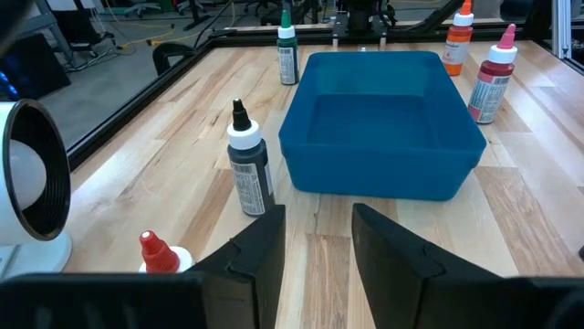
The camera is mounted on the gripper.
Input: Let me know the depth of the spot at pixel (x=344, y=139).
[A] 0.168 meters
[B] 0.257 meters
[C] 0.394 meters
Output: C
Input: I need to know: is the spot at pixel (x=451, y=38) over 0.2 meters from the camera?
[A] Yes
[B] No
Output: A
Input: Let me know how far beyond the spot at pixel (x=265, y=276) the spot at pixel (x=312, y=89) sits along the viewing direction.
[A] 0.389 meters
[B] 0.233 meters
[C] 0.649 meters
[D] 0.140 meters
Output: A
Input: Calculate the distance from the spot at pixel (x=344, y=139) to the spot at pixel (x=312, y=89).
[A] 0.113 meters
[B] 0.060 meters
Output: A
Input: Say how far the spot at pixel (x=265, y=276) is from the spot at pixel (x=276, y=185).
[A] 0.401 meters
[B] 0.263 meters
[C] 0.173 meters
Output: B
Input: What's the extra depth of the spot at pixel (x=432, y=47) beyond the spot at pixel (x=24, y=179)?
[A] 0.422 meters
[B] 0.223 meters
[C] 0.062 meters
[D] 0.117 meters
Output: A
Input: What distance is the spot at pixel (x=276, y=185) from the camera at?
[A] 0.167 meters
[B] 0.333 meters
[C] 0.236 meters
[D] 0.471 meters
Output: B
Input: How far apart, point to point, are the spot at pixel (x=432, y=47) and the spot at pixel (x=451, y=38)?
[A] 0.319 meters
[B] 0.157 meters
Output: B
